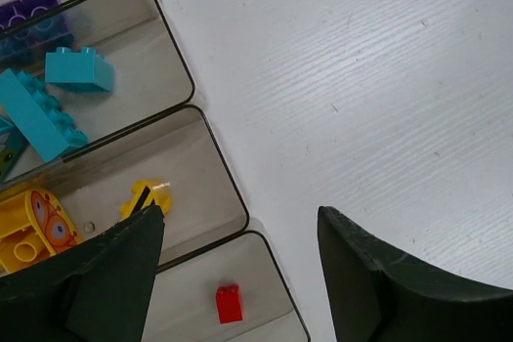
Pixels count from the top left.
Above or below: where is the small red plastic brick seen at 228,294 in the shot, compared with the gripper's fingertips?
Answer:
In the shot, the small red plastic brick seen at 228,294 is below the gripper's fingertips.
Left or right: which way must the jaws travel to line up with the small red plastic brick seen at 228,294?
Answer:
The answer is left.
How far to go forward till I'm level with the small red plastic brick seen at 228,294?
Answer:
Roughly 17 mm.
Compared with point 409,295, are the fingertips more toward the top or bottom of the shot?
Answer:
The fingertips are nearer the top of the shot than point 409,295.
